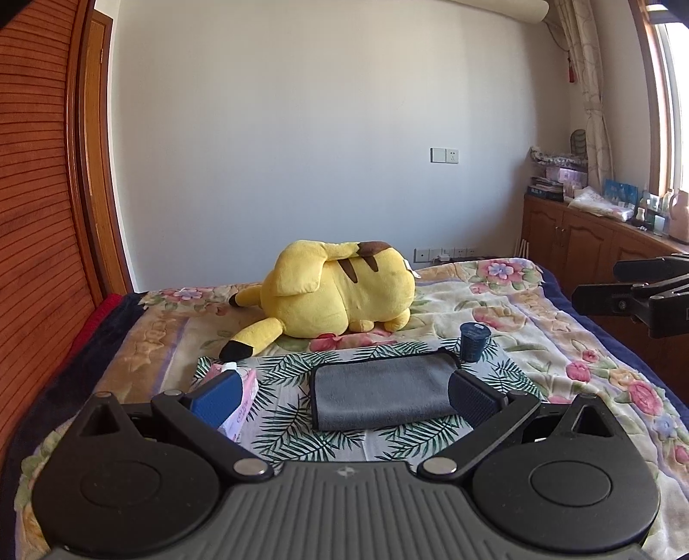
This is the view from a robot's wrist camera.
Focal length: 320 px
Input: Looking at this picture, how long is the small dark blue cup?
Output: 82 millimetres.
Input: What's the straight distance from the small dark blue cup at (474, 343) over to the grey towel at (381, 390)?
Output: 208 millimetres.
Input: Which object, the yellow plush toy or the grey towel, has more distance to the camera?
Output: The yellow plush toy.
